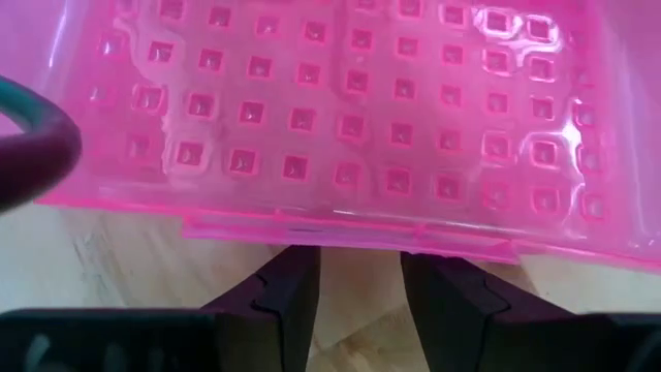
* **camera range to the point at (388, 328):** 11.4 cm
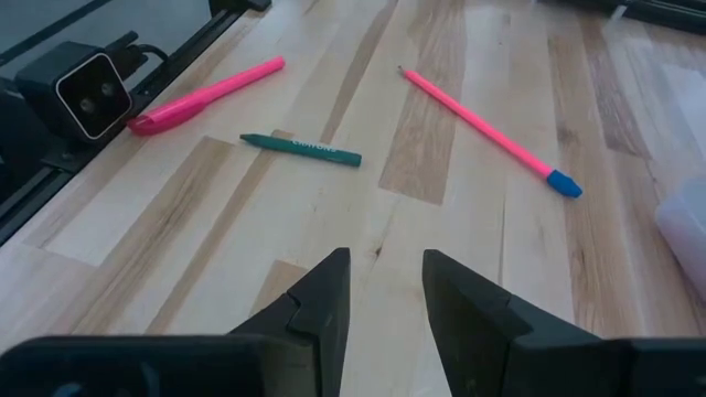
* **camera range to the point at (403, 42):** 36.9 cm
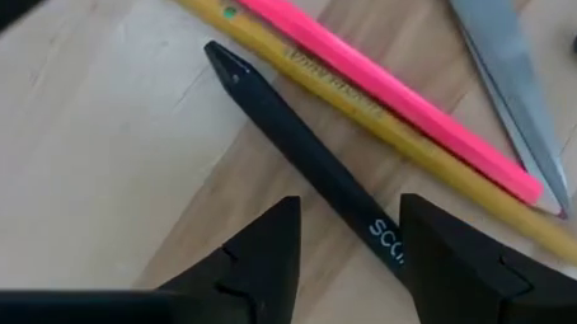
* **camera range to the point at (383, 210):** 11.2 cm
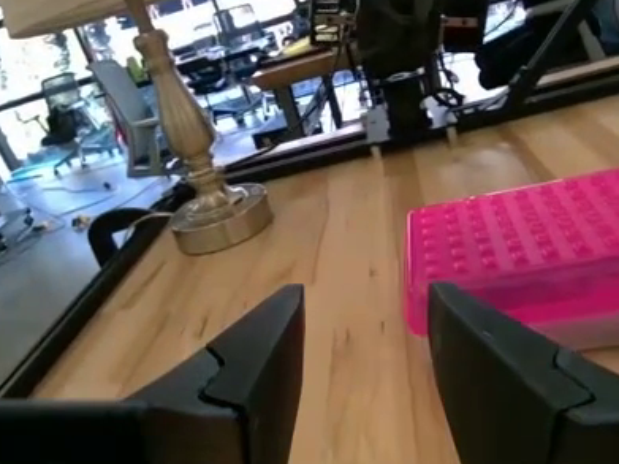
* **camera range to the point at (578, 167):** 51.5 cm
